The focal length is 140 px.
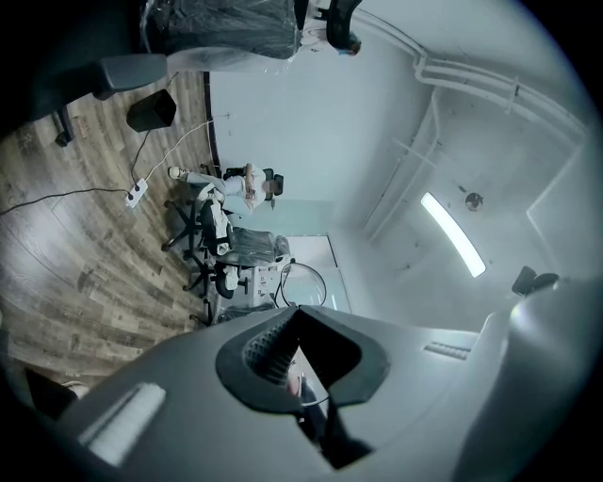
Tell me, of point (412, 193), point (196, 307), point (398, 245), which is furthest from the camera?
point (398, 245)

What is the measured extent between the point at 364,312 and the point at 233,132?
365.4 cm

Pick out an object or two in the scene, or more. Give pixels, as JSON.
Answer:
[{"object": "lens", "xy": [304, 281]}]

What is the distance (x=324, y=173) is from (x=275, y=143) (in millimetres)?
1004

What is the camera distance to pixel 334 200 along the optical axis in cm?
293.7

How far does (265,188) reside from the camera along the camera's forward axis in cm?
202.4

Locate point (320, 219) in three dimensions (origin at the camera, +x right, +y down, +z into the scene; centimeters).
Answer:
(51.2, -44.0, 325.3)

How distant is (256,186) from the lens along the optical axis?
1909 millimetres

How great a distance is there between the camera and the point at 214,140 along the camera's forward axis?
1.729 metres

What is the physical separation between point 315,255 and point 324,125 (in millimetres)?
2417

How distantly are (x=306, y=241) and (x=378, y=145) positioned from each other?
242.2 cm

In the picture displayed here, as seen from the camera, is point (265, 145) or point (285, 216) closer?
point (265, 145)

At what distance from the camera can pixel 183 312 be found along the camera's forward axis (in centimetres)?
122.0

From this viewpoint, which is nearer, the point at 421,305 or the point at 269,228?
the point at 421,305

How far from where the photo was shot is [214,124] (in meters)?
1.558

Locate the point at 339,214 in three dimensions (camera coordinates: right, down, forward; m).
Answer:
(0.963, -0.579, 3.245)

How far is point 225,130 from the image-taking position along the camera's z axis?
1665mm

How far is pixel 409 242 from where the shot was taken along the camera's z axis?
2.363 meters
